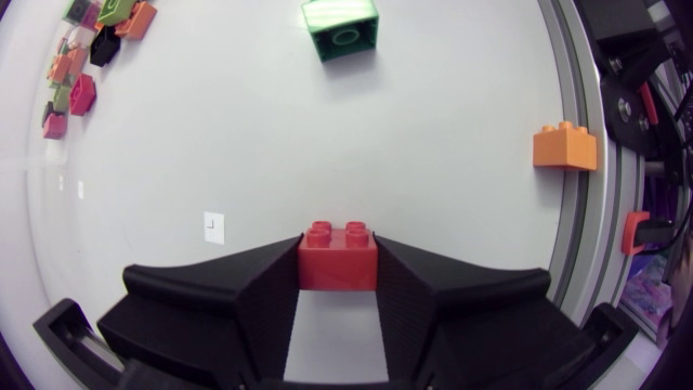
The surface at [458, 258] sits 11.8 centimetres from the camera.
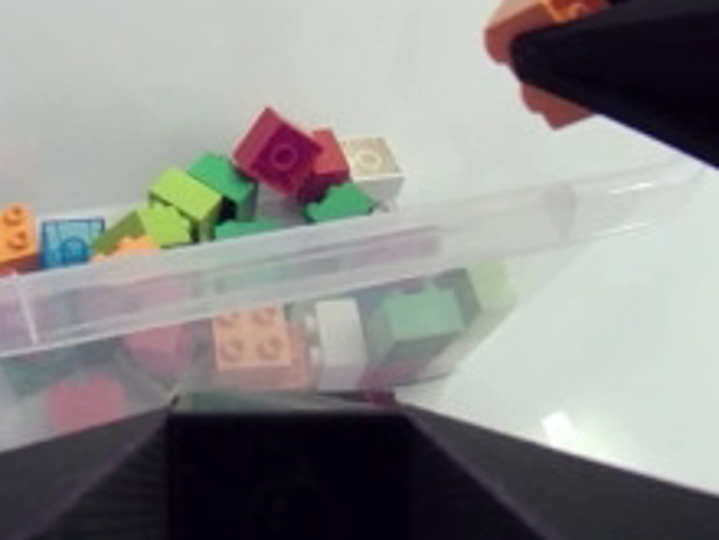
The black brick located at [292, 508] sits 9.9 centimetres from the camera.
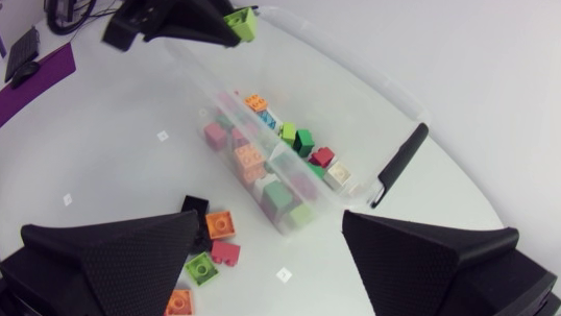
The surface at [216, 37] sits 16.4 centimetres from the camera.
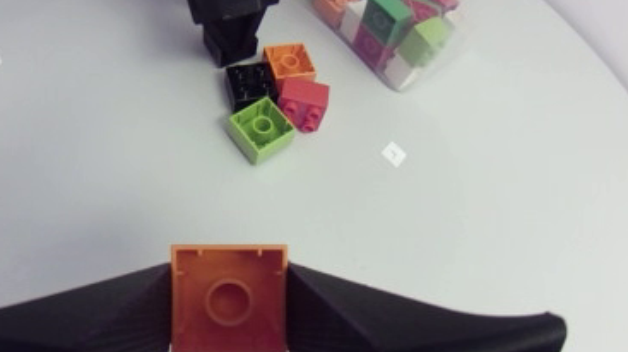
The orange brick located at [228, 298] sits 9.5 centimetres from the camera.
